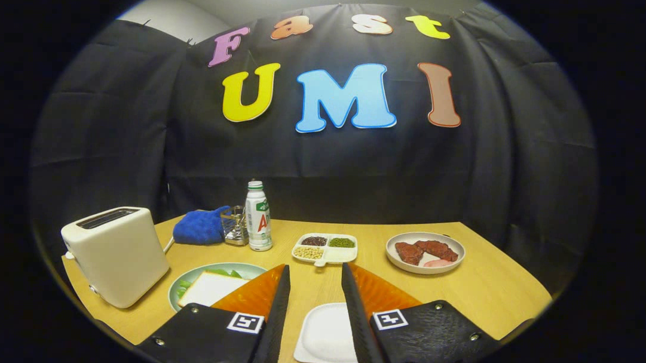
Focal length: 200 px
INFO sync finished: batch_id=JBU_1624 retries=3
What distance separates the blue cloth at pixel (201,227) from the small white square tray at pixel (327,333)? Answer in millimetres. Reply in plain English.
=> I'd say 491 mm.
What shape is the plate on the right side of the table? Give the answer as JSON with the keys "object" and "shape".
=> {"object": "plate on the right", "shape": "round"}
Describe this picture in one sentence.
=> A gripper reaches over a wooden table holding a white toaster, plates of food, a bottle and a blue cloth, with colourful letters on a black curtain behind.
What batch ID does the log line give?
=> The batch ID is JBU_1624.
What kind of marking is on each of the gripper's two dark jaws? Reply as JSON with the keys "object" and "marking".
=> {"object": "gripper jaws", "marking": "black and white square tag"}
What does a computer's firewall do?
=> Filters network traffic to block unwanted connections
